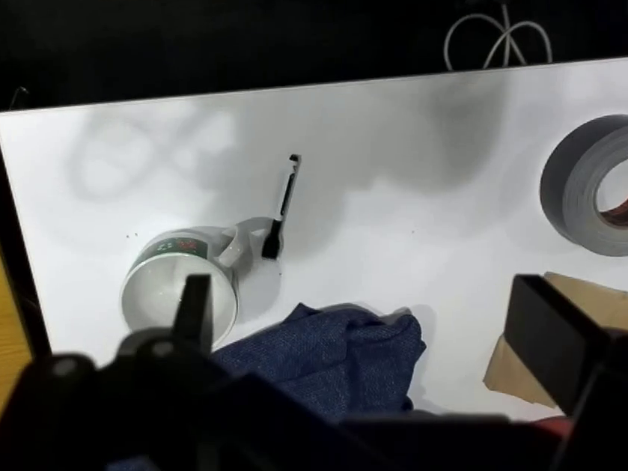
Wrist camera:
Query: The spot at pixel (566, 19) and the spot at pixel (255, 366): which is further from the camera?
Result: the spot at pixel (566, 19)
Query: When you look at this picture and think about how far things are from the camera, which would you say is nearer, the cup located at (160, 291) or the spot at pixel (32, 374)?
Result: the spot at pixel (32, 374)
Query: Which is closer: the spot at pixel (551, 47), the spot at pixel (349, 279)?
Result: the spot at pixel (349, 279)
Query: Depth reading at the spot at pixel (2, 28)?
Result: 1.138 metres
